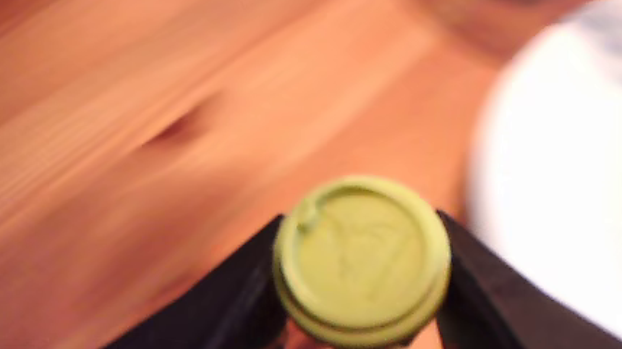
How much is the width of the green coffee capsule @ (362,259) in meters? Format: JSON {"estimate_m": 0.030}
